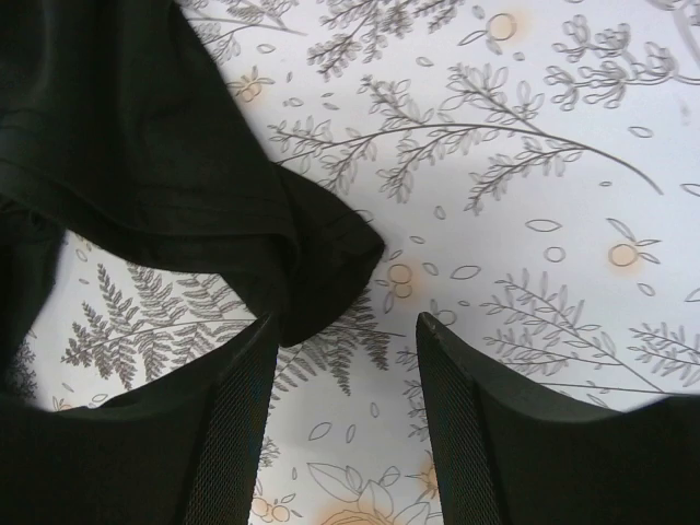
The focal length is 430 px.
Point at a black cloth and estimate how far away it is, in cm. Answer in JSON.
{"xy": [129, 148], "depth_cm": 15.2}
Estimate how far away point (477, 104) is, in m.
0.152
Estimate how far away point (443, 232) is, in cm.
16.0
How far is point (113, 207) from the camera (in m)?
0.144
